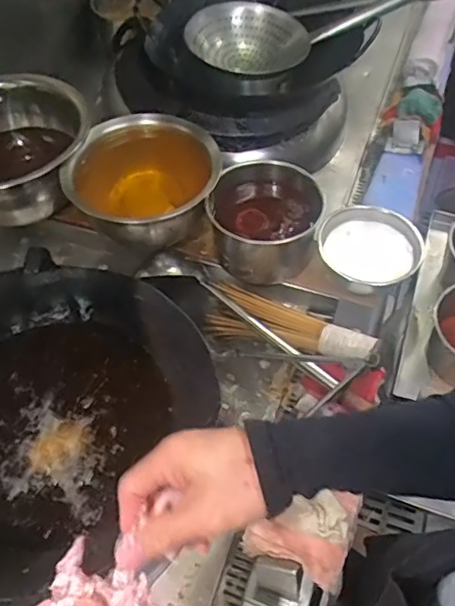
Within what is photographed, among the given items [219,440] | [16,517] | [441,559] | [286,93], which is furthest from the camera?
[286,93]

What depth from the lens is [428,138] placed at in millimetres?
1101

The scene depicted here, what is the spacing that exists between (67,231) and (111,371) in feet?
1.258

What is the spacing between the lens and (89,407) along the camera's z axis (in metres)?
0.797

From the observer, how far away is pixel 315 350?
85.5cm

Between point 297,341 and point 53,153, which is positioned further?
point 53,153

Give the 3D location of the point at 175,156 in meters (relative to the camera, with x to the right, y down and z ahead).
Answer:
(-0.091, -0.260, 0.982)

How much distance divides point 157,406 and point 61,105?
0.616m

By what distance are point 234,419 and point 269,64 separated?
75.3 cm

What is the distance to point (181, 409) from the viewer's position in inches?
29.94

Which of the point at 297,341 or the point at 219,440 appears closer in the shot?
the point at 219,440

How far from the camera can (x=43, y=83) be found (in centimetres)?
103.8

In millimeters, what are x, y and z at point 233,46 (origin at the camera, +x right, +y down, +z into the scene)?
(13, -558, 1197)

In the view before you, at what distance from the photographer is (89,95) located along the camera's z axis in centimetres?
143.8

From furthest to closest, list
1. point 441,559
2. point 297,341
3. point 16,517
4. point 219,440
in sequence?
1. point 297,341
2. point 16,517
3. point 219,440
4. point 441,559

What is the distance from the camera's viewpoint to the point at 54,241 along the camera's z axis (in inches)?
42.76

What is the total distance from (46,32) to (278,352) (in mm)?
1003

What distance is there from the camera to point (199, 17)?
3.721 feet

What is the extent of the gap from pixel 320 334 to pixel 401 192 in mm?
410

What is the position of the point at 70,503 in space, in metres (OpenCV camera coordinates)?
(-0.199, 0.254, 0.726)

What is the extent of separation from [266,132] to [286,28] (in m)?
0.233

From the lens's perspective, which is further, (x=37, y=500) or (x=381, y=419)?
(x=37, y=500)

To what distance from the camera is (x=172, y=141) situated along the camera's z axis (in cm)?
97.4
